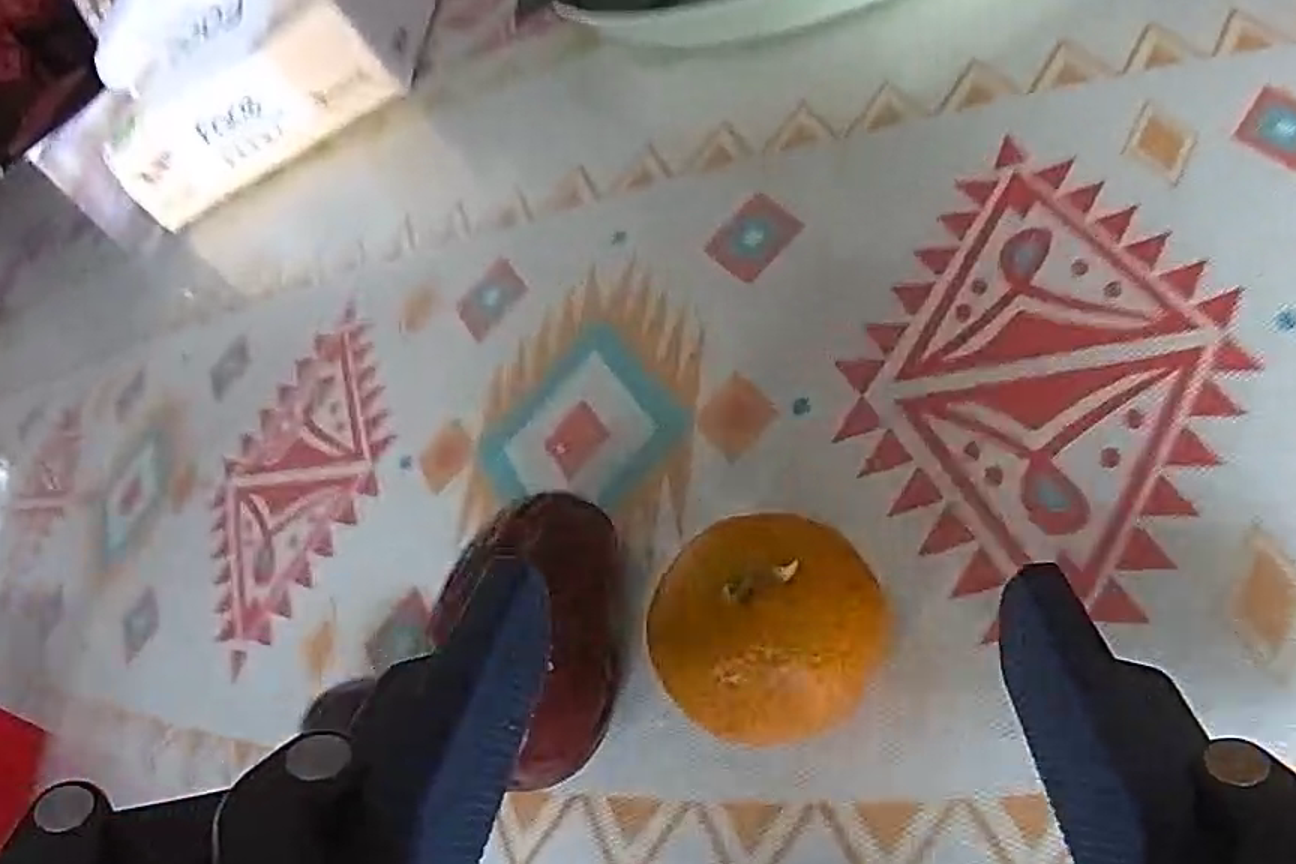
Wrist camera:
Operator: Does the orange measure less than 2 inches from side to side?
Robot: yes
Operator: Find which of the patterned table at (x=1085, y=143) and the orange lies farther from the camera.
Robot: It would be the patterned table.
